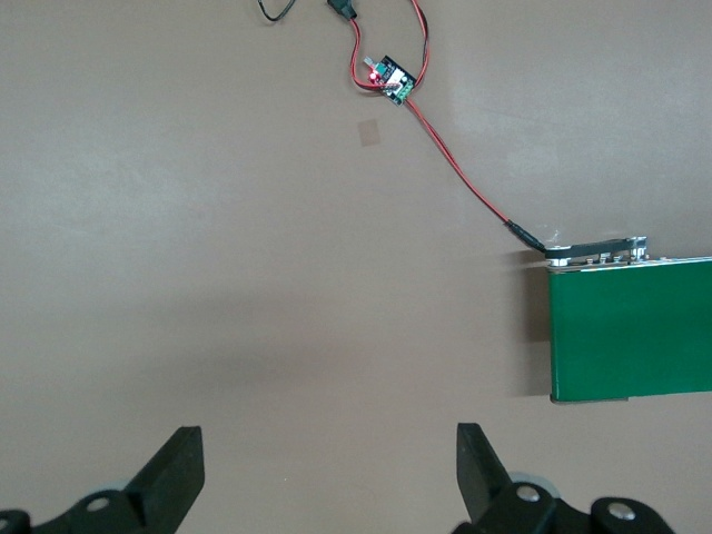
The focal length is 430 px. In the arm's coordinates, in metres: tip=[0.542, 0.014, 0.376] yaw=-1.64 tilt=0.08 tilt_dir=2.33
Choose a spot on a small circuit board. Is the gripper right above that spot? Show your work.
Small circuit board: at (389, 75)
Going straight down, the gripper lands at: (368, 276)
Gap right in the picture ≈ 0.030 m
Gap up in the picture ≈ 0.239 m
Picture right, in the arm's axes = (cos(yaw), sin(yaw)) = (cos(-1.64), sin(-1.64)) = (-0.069, -0.998)
Picture up, in the arm's axes = (-sin(yaw), cos(yaw)) = (0.998, -0.069)
Move = gap right · picture right + gap up · picture up = 0.030 · (-0.069, -0.998) + 0.239 · (0.998, -0.069) = (0.236, -0.046) m
Goal = tip + move = (0.542, 0.014) + (0.236, -0.046) = (0.778, -0.032) m
Length of the move = √(0.236² + (-0.046)²) = 0.240 m
Lined up (within 0.02 m)? 0.240 ≥ 0.02, so no
